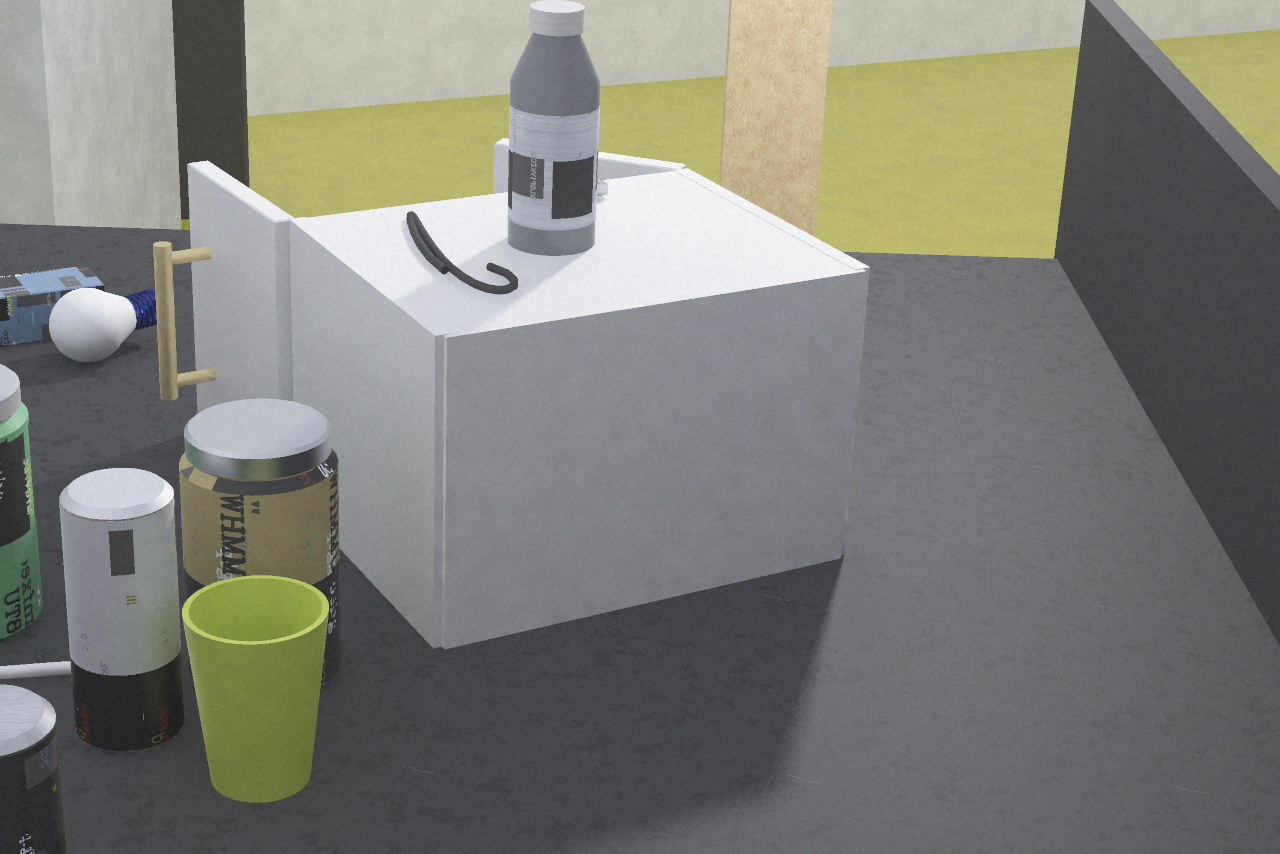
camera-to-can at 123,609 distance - 1.05 m
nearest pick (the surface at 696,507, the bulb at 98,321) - the surface at 696,507
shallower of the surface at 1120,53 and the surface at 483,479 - the surface at 483,479
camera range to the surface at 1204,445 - 1.40 m
